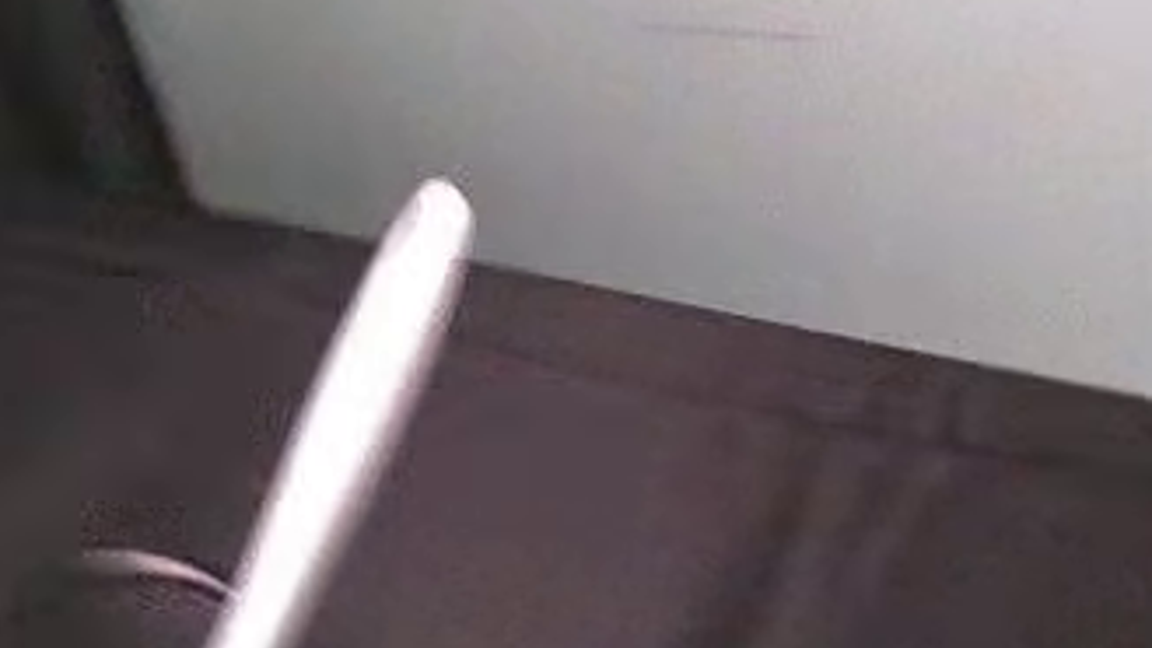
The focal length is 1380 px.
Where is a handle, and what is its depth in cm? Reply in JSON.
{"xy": [365, 390], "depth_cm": 18.4}
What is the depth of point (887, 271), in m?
0.815
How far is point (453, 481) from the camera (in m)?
0.416
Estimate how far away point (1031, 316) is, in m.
0.787
